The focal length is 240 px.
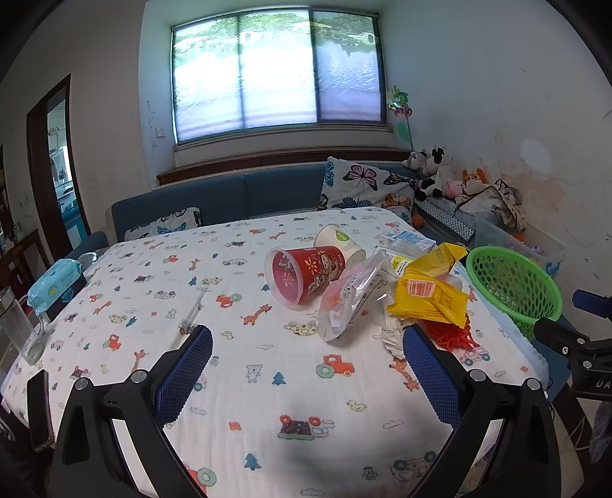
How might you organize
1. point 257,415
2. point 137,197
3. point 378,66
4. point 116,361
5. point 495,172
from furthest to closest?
point 378,66
point 137,197
point 495,172
point 116,361
point 257,415

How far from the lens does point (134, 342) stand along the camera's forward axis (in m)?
0.291

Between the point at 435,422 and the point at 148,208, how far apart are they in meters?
1.732

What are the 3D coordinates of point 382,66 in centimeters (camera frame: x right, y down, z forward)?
(77.2, -193.4, 166.5)

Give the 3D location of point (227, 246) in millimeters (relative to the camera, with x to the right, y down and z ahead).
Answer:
(-192, -34, 561)

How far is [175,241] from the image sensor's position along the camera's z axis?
0.620 meters

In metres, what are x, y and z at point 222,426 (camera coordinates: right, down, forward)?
(-0.088, 0.175, 0.193)

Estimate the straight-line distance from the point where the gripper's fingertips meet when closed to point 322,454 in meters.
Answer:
0.153

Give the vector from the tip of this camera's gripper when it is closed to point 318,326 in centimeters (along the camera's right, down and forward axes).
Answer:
(1.7, 5.1, 16.9)

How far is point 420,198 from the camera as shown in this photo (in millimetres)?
1369

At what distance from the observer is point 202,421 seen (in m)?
0.195

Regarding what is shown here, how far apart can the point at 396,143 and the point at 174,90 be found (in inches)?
86.77

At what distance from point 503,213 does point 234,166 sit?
5.696 feet

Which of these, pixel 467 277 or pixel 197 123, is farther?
pixel 197 123

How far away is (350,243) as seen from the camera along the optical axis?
41.1 centimetres

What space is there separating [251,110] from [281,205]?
115.4cm

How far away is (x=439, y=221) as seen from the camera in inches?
47.35

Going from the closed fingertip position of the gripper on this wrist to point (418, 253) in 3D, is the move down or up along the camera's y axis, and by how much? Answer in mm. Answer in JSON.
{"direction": "up", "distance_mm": 46}

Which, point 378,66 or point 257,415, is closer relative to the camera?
point 257,415

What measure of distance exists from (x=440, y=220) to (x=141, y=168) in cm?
201.0

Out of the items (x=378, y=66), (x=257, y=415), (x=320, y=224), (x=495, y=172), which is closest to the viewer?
(x=257, y=415)

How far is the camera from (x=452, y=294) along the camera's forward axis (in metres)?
0.238

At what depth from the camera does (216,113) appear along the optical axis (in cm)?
176.6

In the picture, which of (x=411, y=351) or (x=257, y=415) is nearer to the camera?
(x=411, y=351)

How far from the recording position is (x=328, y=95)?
1816mm

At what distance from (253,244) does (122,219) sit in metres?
1.416

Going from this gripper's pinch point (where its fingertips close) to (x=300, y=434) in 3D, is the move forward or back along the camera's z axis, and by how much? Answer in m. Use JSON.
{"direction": "forward", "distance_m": 0.057}
